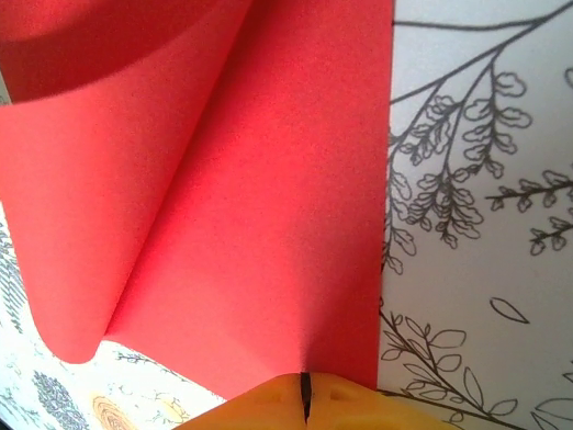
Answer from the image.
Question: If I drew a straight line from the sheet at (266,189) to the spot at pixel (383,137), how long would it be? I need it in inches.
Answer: Measured in 3D, the distance from the sheet at (266,189) to the spot at pixel (383,137) is 0.9 in.

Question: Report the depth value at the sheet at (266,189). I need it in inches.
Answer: The sheet at (266,189) is at a depth of 3.0 in.

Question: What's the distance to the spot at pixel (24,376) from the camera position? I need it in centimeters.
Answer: From the lens, the spot at pixel (24,376) is about 23.6 cm away.

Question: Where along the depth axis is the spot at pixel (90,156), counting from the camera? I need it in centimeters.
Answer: The z-distance from the camera to the spot at pixel (90,156) is 7.9 cm.

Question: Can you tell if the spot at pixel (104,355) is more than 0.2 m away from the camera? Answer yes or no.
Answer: No

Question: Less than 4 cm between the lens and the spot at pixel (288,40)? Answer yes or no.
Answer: No

